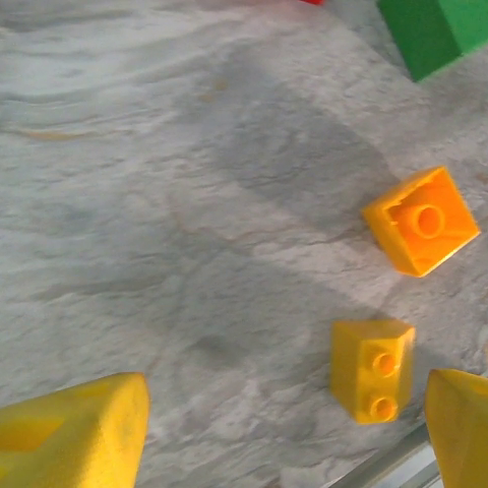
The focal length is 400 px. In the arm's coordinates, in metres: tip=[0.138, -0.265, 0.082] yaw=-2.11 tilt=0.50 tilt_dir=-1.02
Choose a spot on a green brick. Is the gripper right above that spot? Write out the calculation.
Green brick: at (447, 25)
Spot straight below the gripper: (242, 329)
Offset right in the image: about 0.069 m
Offset up in the image: about 0.113 m
Image right, in the arm's axes = (cos(yaw), sin(yaw)) = (cos(-2.11), sin(-2.11)) = (-0.513, -0.858)
Image up, in the arm's axes = (-sin(yaw), cos(yaw)) = (0.858, -0.513)
Move = offset right * image right + offset up * image up = 0.069 * (-0.513, -0.858) + 0.113 * (0.858, -0.513) = (0.062, -0.117) m
Goal = tip + move = (0.138, -0.265) + (0.062, -0.117) = (0.200, -0.382) m
Distance to move = sqrt(0.062^2 + (-0.117)^2) = 0.132 m
Lined up (within 0.02 m)? 0.132 >= 0.02, so no
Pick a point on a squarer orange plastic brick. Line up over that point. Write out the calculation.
Squarer orange plastic brick: at (422, 221)
Spot straight below the gripper: (242, 329)
Offset right in the image: about 0.068 m
Offset up in the image: about 0.043 m
Image right, in the arm's axes = (cos(yaw), sin(yaw)) = (cos(-2.11), sin(-2.11)) = (-0.513, -0.858)
Image up, in the arm's axes = (-sin(yaw), cos(yaw)) = (0.858, -0.513)
Move = offset right * image right + offset up * image up = 0.068 * (-0.513, -0.858) + 0.043 * (0.858, -0.513) = (0.002, -0.080) m
Goal = tip + move = (0.138, -0.265) + (0.002, -0.080) = (0.140, -0.345) m
Distance to move = sqrt(0.002^2 + (-0.080)^2) = 0.080 m
Lined up before moving (within 0.02 m)? 0.080 >= 0.02, so no
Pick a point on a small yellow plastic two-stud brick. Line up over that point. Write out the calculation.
Small yellow plastic two-stud brick: at (373, 368)
Spot straight below the gripper: (242, 329)
Offset right in the image: about 0.041 m
Offset up in the image: about -0.009 m
Image right, in the arm's axes = (cos(yaw), sin(yaw)) = (cos(-2.11), sin(-2.11)) = (-0.513, -0.858)
Image up, in the arm's axes = (-sin(yaw), cos(yaw)) = (0.858, -0.513)
Move = offset right * image right + offset up * image up = 0.041 * (-0.513, -0.858) + (-0.009) * (0.858, -0.513) = (-0.029, -0.031) m
Goal = tip + move = (0.138, -0.265) + (-0.029, -0.031) = (0.109, -0.296) m
Distance to move = sqrt((-0.029)^2 + (-0.031)^2) = 0.042 m
Lined up before moving (within 0.02 m)? 0.042 >= 0.02, so no
